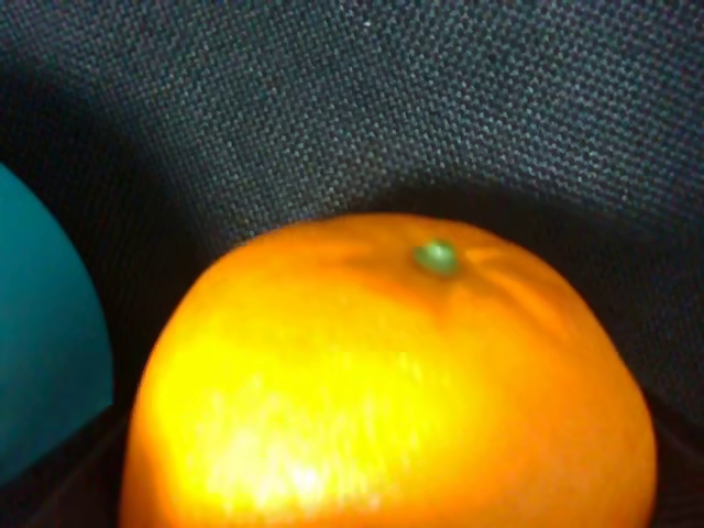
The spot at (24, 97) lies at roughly 13 cm from the camera.
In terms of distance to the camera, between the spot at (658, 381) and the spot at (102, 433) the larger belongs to the spot at (658, 381).
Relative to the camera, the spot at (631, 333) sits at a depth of 13 cm.
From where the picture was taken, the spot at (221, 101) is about 13 cm away.
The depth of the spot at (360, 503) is 7 cm.
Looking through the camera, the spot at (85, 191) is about 13 cm away.
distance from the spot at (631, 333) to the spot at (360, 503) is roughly 8 cm
